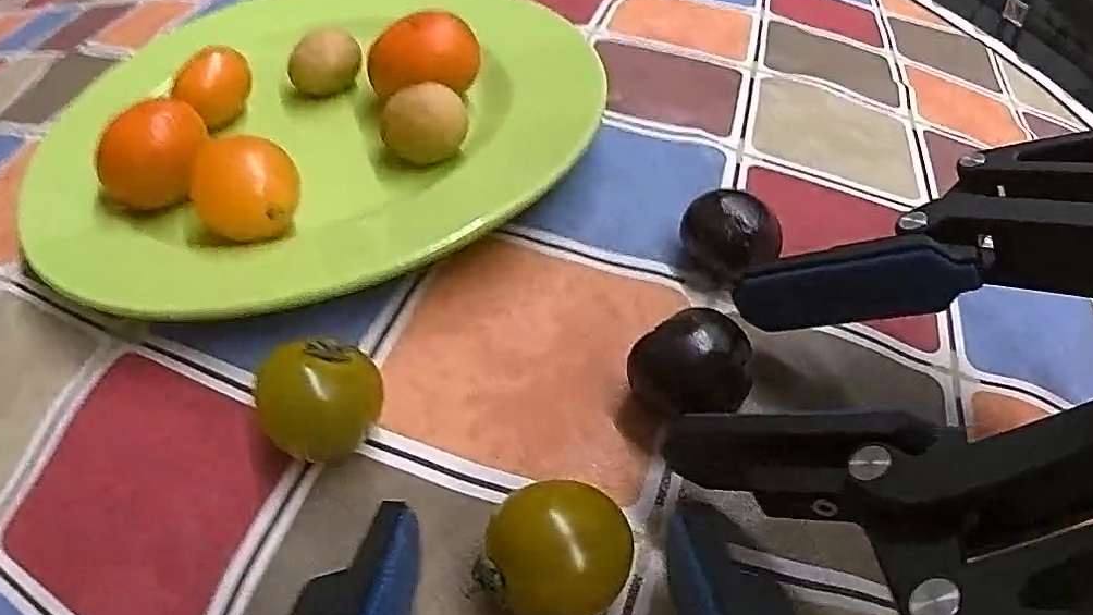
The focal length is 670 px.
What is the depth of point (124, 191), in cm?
17.4
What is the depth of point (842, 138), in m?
0.24
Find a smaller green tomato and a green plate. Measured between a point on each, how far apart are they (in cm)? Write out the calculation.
Smaller green tomato: pixel (316, 392), depth: about 13.0 cm
Green plate: pixel (370, 220), depth: about 17.7 cm
Gap across the image: about 4.4 cm
Depth gap = 17.7 - 13.0 = 4.7 cm
Straight-line distance = sqrt(gap across the image^2 + depth gap^2) = sqrt(4.4^2 + 4.7^2) = 6.4 cm
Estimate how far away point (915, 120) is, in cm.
25.4
